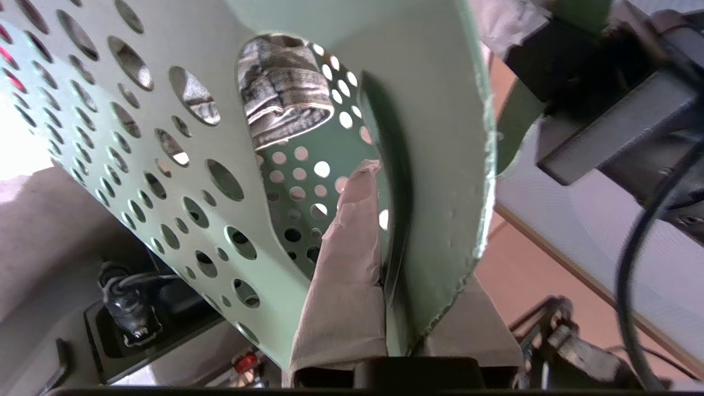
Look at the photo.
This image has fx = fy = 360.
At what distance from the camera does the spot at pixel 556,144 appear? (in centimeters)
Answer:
It's roughly 15.4 cm from the lens.
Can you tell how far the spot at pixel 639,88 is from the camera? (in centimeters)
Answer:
Maybe 13.4 cm.
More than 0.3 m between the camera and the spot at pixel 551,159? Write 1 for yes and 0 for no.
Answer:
0
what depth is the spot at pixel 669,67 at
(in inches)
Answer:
About 5.1 in from the camera.
